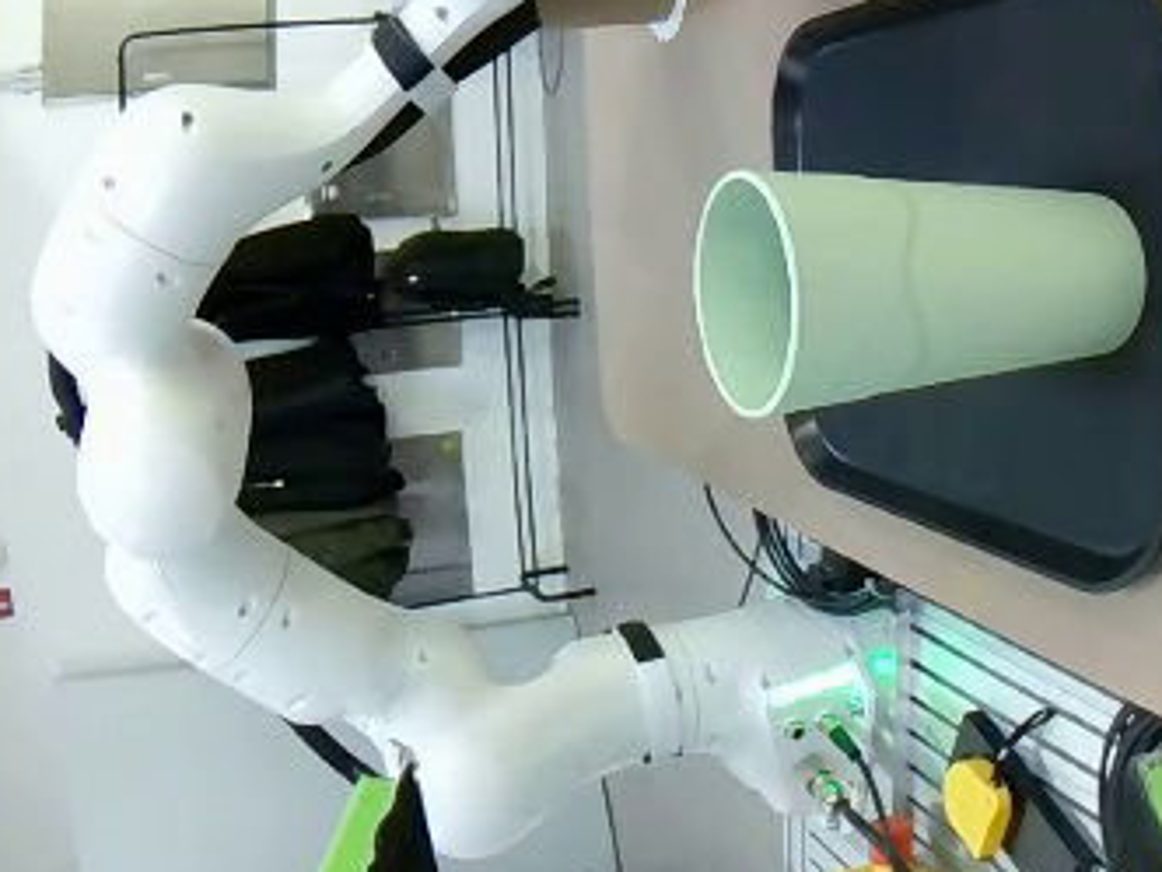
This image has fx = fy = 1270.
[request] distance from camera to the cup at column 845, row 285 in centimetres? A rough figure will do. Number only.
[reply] 41
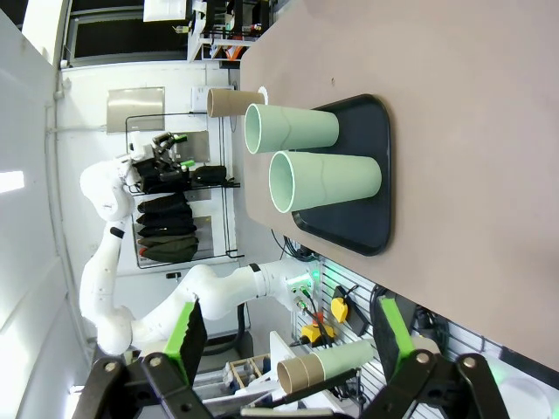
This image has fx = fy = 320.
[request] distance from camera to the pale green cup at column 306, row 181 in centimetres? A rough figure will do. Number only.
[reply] 41
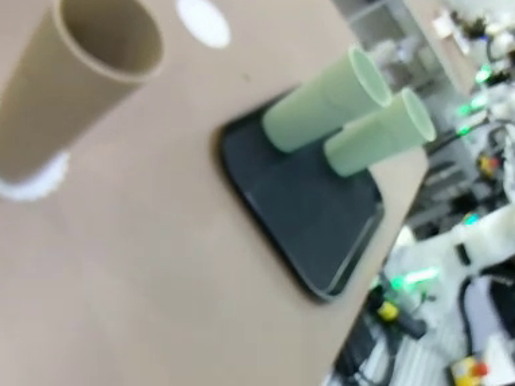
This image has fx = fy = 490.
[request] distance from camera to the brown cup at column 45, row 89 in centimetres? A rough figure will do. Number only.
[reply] 25
